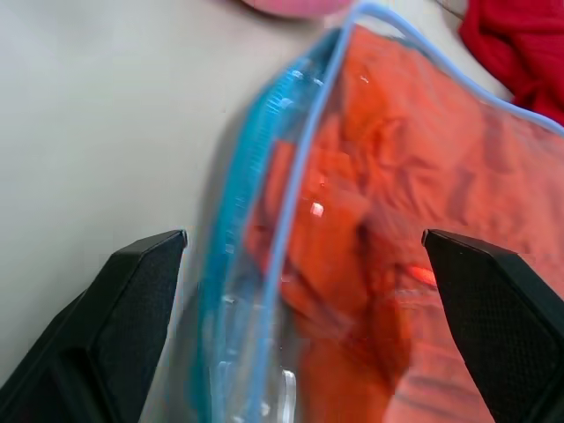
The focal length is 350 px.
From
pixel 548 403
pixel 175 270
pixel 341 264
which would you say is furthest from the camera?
pixel 341 264

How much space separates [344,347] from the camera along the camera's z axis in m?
0.121

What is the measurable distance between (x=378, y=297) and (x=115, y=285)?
9.4cm

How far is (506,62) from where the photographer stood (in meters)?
0.338

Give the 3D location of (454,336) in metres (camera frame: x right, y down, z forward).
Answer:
(0.044, 0.031, 0.087)

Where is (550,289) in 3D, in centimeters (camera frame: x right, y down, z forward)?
(5.1, 1.5, 6.5)

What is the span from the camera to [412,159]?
0.547ft

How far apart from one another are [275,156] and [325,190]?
0.024 metres

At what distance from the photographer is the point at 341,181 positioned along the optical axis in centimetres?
14.5

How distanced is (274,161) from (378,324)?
0.072 meters

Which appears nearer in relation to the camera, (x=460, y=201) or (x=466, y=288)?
(x=466, y=288)

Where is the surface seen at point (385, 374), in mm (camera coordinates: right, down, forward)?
(36, 55, 116)

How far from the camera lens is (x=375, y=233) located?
0.452 ft

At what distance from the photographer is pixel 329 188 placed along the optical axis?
141 millimetres

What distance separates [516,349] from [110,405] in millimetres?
75

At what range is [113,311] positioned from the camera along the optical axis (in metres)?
0.061

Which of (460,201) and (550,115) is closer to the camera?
(460,201)

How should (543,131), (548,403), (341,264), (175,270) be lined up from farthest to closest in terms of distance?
(543,131) > (341,264) > (175,270) > (548,403)

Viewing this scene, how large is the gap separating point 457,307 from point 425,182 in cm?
9.3

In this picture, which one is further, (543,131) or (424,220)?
(543,131)

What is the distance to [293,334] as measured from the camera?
0.121 metres

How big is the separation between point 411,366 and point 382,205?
0.062 meters

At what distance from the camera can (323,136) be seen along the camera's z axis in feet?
0.504
